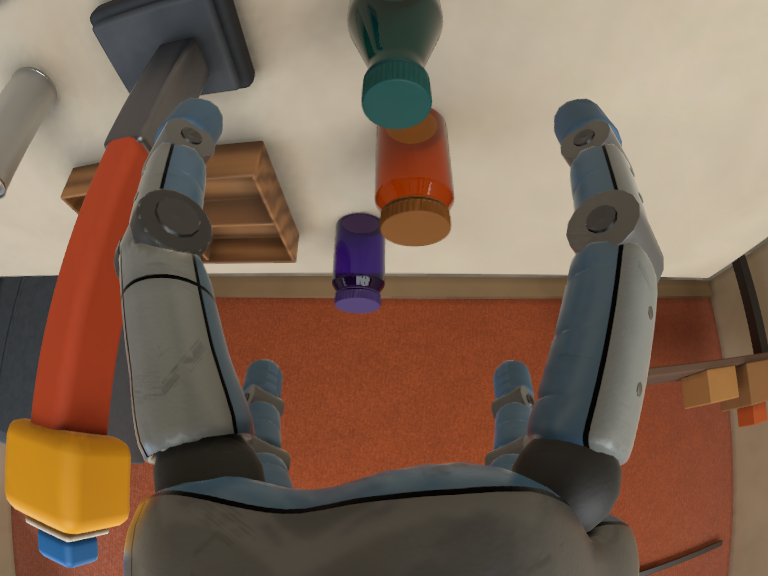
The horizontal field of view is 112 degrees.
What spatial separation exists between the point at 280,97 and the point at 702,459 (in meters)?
3.617

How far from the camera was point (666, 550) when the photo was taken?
6.485 ft

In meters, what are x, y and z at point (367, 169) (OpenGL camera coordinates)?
(-0.020, 0.144, -0.464)

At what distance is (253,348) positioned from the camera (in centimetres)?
264.0

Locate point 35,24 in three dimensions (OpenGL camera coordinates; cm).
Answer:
(-33.1, 25.0, -20.6)

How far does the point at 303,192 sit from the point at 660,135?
46.2 cm

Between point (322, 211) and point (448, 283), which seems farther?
point (448, 283)

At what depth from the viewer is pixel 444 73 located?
0.325 meters

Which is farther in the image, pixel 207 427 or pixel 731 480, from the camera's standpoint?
pixel 731 480

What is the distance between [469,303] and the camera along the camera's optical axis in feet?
9.025

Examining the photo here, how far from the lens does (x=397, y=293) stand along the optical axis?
273.1 centimetres

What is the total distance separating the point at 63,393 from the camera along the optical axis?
14.1cm

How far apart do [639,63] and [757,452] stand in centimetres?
352.9

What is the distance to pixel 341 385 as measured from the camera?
254.5cm

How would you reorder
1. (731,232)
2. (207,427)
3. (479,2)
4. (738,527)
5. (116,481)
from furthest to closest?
(738,527) > (731,232) > (479,2) > (116,481) > (207,427)

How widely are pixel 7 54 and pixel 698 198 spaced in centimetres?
92.2

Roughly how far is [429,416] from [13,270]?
92.12 inches

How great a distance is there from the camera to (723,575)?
5.872 ft

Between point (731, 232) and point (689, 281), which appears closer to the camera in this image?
point (731, 232)

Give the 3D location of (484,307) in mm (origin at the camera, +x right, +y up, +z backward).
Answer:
(715, -139, -2738)

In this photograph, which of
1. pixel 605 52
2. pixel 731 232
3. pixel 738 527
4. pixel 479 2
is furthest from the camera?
pixel 738 527

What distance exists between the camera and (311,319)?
2.718 m

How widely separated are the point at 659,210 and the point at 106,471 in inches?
27.92
